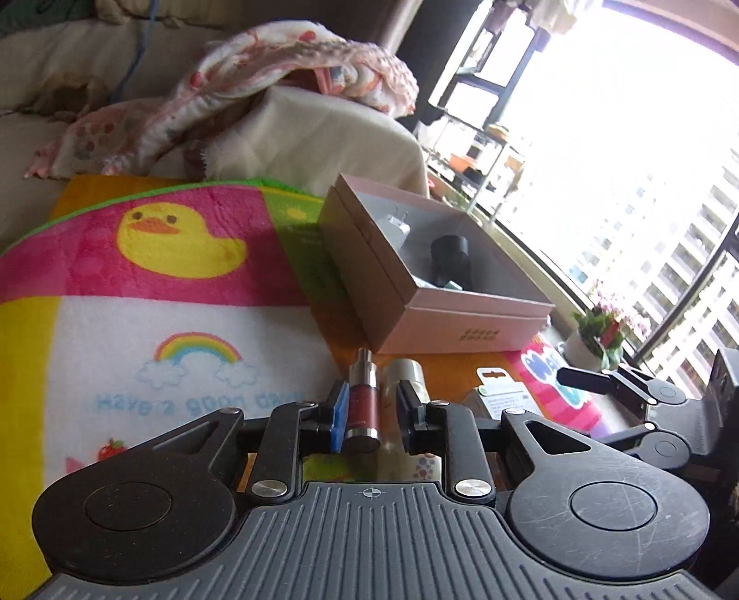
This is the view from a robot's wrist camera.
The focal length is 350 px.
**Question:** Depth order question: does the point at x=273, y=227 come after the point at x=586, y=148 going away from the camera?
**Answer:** no

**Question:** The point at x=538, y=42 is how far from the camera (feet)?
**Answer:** Estimated at 5.3 feet.

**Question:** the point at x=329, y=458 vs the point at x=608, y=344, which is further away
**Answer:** The point at x=608, y=344 lies farther out.

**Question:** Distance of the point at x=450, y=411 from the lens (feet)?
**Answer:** About 0.3 feet.

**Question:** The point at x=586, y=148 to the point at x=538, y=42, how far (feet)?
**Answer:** 2.7 feet

